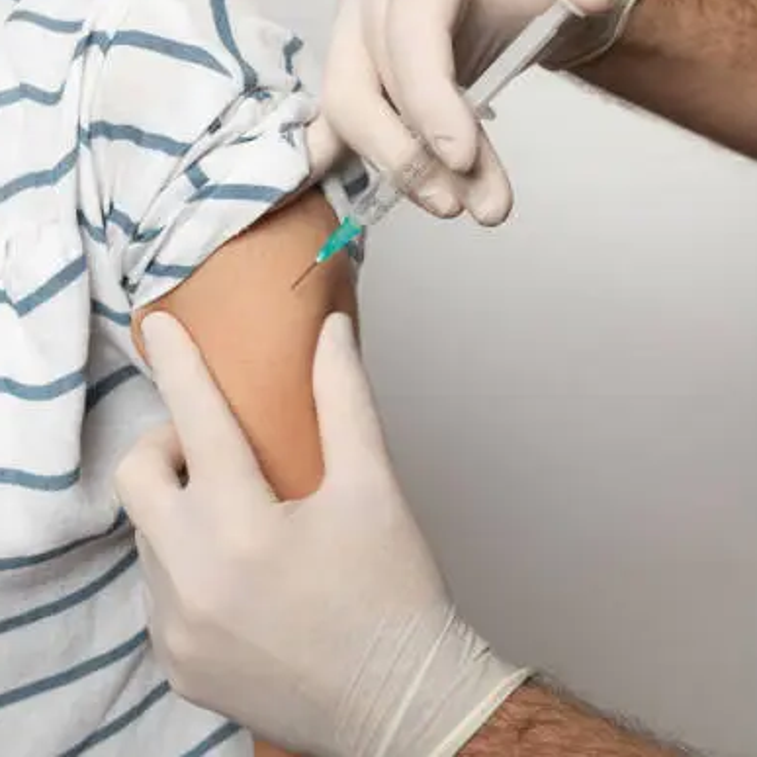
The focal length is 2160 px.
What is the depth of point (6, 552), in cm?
96.0
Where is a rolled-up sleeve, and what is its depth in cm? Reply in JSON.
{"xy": [196, 130], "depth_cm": 92.1}
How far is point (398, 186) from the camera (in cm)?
92.3
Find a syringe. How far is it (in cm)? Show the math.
Position in the image: (427, 159)
Opposite edges: (294, 288), (568, 2)
Size in the image = √((568 − 294)² + (288 − 2)²) = 396 px
Actual size ≈ 17.0 cm
Distance = focal length × actual size ÷ size in the image = 2160 × 17.0 ÷ 396 = 92.7 cm
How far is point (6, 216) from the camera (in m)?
0.96
